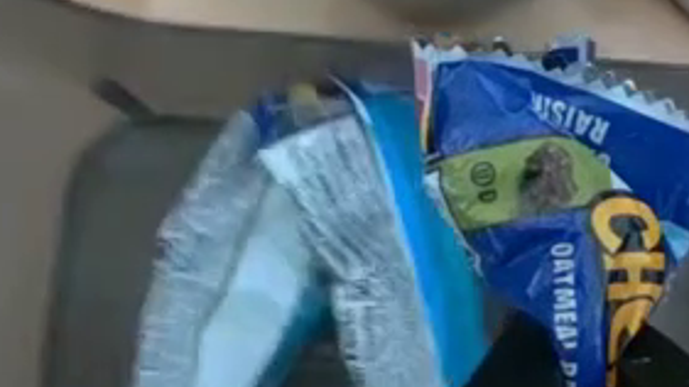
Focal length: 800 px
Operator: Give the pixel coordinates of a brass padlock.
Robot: not in frame
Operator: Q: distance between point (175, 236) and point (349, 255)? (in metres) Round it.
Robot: 0.04 m
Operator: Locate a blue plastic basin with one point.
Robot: not in the image
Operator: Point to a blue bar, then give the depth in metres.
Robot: (565, 211), 0.09 m
